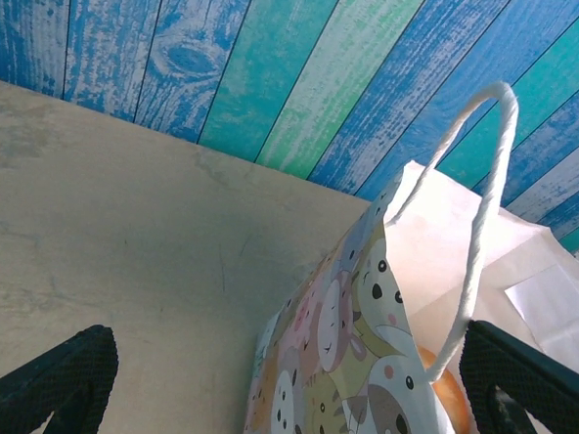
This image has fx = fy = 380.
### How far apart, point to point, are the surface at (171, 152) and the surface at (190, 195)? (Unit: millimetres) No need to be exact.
Approximately 79 millimetres.

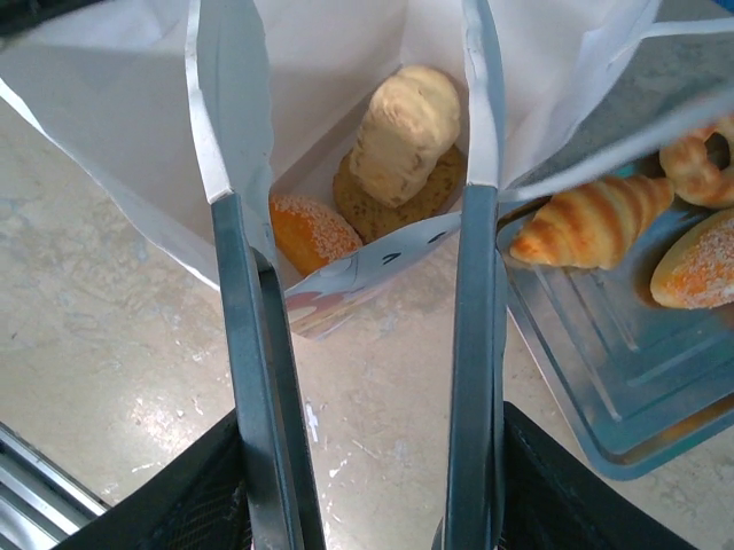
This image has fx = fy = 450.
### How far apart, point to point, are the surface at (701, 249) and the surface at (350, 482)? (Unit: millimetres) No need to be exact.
Approximately 346 millimetres.

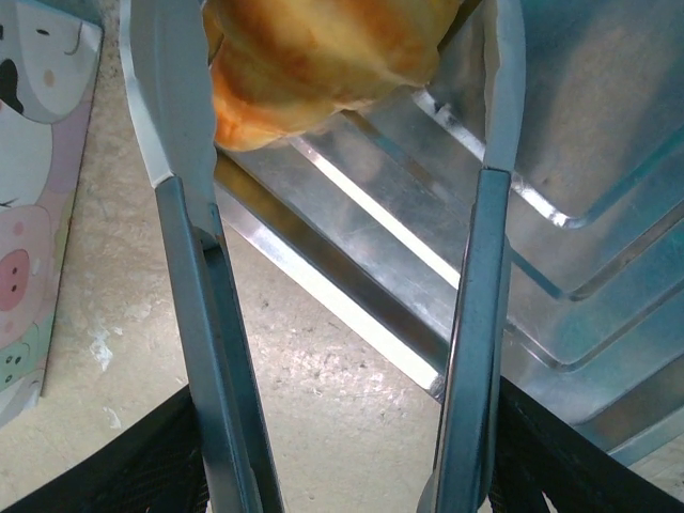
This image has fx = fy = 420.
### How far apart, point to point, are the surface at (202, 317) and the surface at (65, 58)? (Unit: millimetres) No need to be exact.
Approximately 148 millimetres.

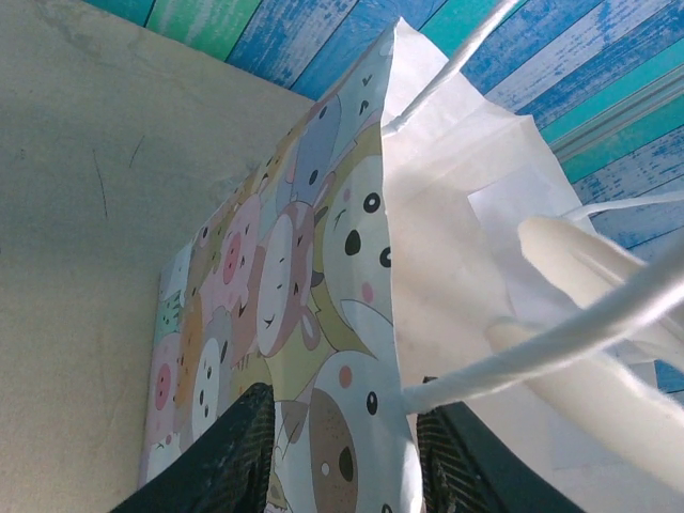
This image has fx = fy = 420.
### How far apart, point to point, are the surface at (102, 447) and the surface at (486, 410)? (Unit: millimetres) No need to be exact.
Approximately 238 millimetres.

